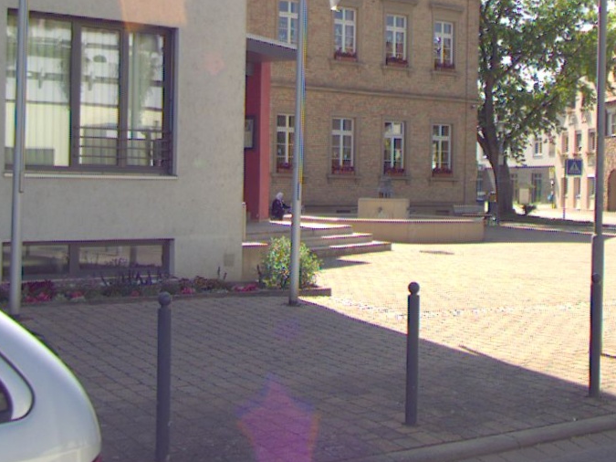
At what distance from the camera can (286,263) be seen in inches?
422

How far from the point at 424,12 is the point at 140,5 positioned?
86.6 feet

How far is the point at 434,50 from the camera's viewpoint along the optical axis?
37174 mm

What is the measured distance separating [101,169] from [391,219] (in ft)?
45.9

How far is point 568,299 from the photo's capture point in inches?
473

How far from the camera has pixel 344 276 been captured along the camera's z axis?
13.2 meters

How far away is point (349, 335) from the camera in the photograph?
338 inches

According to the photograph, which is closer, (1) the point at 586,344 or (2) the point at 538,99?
(1) the point at 586,344

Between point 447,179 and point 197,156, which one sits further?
point 447,179

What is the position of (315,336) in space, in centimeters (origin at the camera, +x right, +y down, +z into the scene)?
(5, 95, 853)

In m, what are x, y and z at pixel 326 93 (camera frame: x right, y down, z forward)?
(0.66, -5.03, 34.07)

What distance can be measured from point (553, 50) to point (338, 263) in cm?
3030

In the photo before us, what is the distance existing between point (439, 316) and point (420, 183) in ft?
89.3

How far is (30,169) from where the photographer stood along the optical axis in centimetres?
1104

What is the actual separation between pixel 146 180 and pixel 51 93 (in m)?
1.67

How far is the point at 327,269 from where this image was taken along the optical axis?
45.7 feet

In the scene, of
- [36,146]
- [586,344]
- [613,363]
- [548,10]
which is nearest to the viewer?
[613,363]

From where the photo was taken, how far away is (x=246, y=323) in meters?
8.90

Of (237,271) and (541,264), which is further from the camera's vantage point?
(541,264)

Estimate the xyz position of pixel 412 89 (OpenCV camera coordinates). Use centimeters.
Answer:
(412, -545, 3627)

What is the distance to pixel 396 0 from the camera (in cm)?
3572

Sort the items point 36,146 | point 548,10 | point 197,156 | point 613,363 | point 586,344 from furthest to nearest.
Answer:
point 548,10
point 197,156
point 36,146
point 586,344
point 613,363

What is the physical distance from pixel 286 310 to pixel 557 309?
3.42 m
